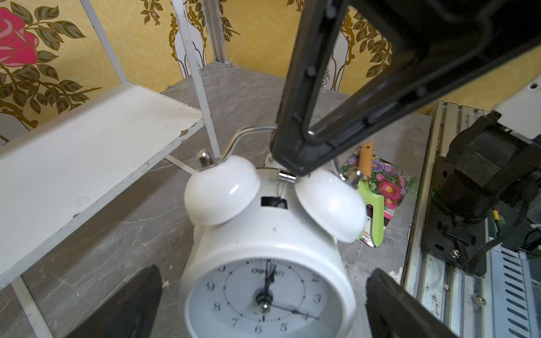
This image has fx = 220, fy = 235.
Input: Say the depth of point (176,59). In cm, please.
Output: I'd estimate 71.4 cm.
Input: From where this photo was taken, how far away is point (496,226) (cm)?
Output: Roughly 33.8 cm from the viewpoint.
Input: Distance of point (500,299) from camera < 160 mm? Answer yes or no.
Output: no
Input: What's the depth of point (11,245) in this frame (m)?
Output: Close to 0.174 m.
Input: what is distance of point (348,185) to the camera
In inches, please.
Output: It's 3.5 in away.
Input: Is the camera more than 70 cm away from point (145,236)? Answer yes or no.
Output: no
